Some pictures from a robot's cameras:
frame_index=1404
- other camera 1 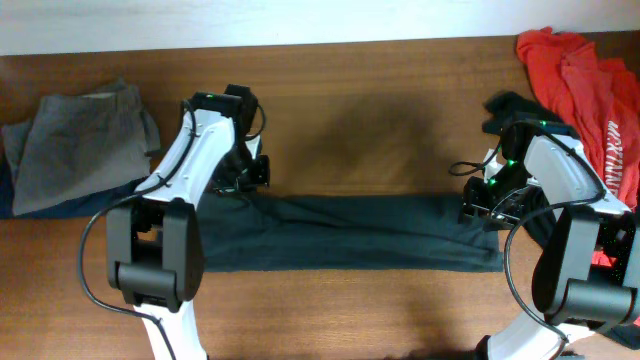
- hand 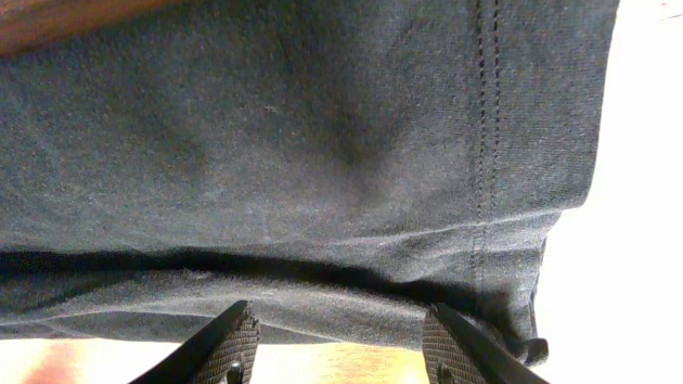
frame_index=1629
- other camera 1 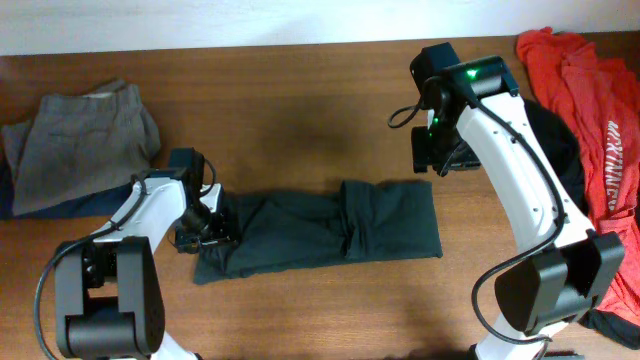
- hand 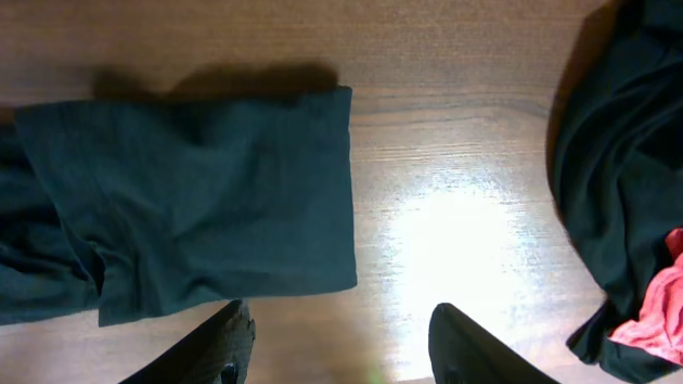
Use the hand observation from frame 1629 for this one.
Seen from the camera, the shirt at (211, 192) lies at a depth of 9.4 inches.
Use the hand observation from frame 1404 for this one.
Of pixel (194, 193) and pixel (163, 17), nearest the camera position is pixel (163, 17).
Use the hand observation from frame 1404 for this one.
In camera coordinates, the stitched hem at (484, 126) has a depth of 3.7 inches.
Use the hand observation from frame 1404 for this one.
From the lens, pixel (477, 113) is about 3.7 inches away.
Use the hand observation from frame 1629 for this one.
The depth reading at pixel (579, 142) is 10.8 inches.
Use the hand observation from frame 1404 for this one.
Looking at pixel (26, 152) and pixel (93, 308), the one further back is pixel (93, 308).
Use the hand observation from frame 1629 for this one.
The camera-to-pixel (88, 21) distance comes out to 8.5 inches.
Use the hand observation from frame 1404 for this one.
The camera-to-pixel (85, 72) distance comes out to 3.9 inches.
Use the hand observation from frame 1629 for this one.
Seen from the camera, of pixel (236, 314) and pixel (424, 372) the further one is pixel (424, 372).
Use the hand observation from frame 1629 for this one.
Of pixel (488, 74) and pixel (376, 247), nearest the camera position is pixel (488, 74).
